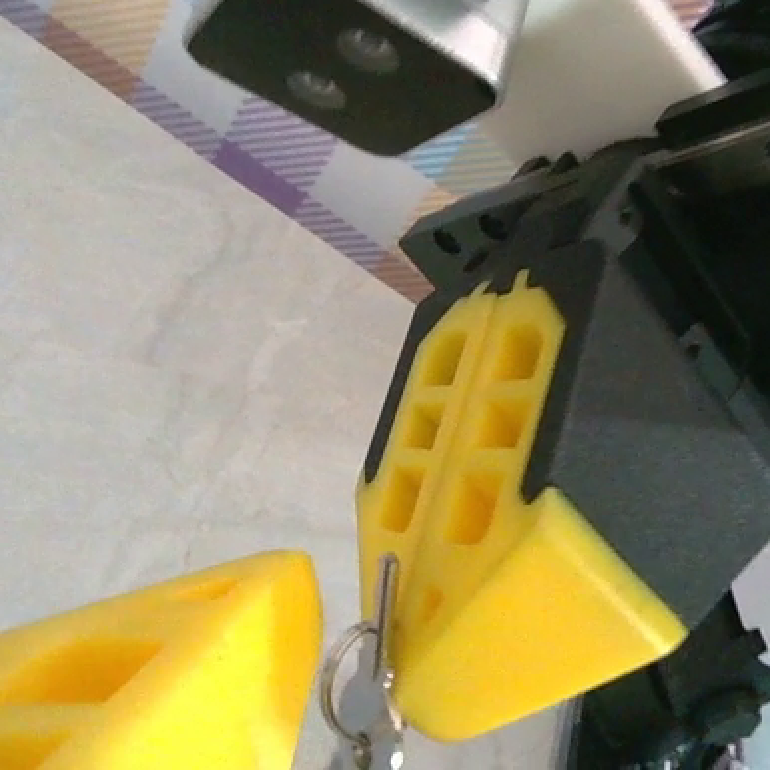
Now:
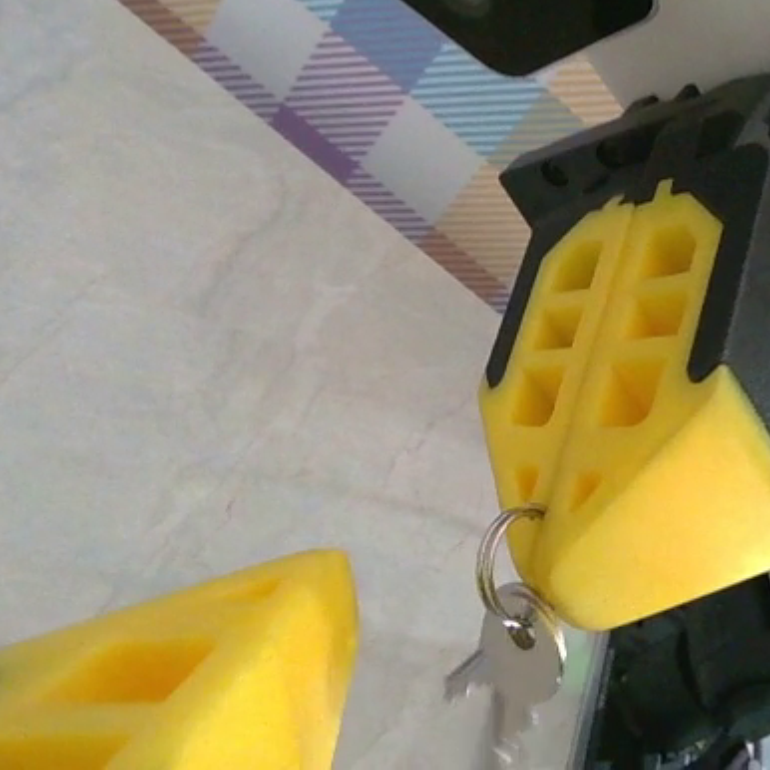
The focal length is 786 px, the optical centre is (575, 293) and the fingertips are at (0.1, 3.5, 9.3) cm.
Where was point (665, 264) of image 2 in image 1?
[517, 364]
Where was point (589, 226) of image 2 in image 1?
[458, 314]
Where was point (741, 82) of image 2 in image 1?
[613, 152]
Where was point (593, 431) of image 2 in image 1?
[440, 546]
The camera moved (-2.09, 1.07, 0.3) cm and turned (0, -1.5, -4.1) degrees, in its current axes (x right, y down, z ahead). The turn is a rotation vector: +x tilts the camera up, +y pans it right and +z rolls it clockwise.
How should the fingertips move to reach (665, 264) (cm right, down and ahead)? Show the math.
Same point in image 1: (517, 364)
Lens distortion: small
Corrected for the turn = (517, 364) rotated by (0, 1.5, 4.1) degrees = (533, 360)
Shift in x = 533 - 665 = -132 px
Pixels from centre = 533 - 575 = -42 px
Depth = (focal length * move right - pixels from centre * move ahead) / shift = (786 * (-2.09) - (-42) * 0.3) / (-132) = (-1642.74 - (-12.6)) / (-132) = -1630.14 / (-132) = 12.3 cm
Right of the camera = (x - centre x) * depth / focal length = (665 - 575) * 12.3 / 786 = 1.4 cm
Down from the camera = (y - centre y) * depth / focal length = (264 - 293) * 12.3 / 786 = -0.5 cm
Offset = (right, down, depth) - fingertips = (1.4, -0.5, 12.3) - (0.1, 3.5, 9.3) = (1.3, -4.0, 3.0) cm
Between the fingers? no
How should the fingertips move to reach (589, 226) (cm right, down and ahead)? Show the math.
Same point in image 1: (458, 314)
Lens distortion: small
Corrected for the turn = (458, 314) rotated by (0, 1.5, 4.1) degrees = (478, 306)
Shift in x = 478 - 589 = -111 px
Pixels from centre = 478 - 575 = -97 px
Depth = (focal length * move right - pixels from centre * move ahead) / shift = (786 * (-2.09) - (-97) * 0.3) / (-111) = (-1642.74 - (-29.1)) / (-111) = -1613.64 / (-111) = 14.5 cm
Right of the camera = (x - centre x) * depth / focal length = (589 - 575) * 14.5 / 786 = 0.3 cm
Down from the camera = (y - centre y) * depth / focal length = (226 - 293) * 14.5 / 786 = -1.2 cm
Offset = (right, down, depth) - fingertips = (0.3, -1.2, 14.5) - (0.1, 3.5, 9.3) = (0.2, -4.7, 5.2) cm
Between the fingers? no
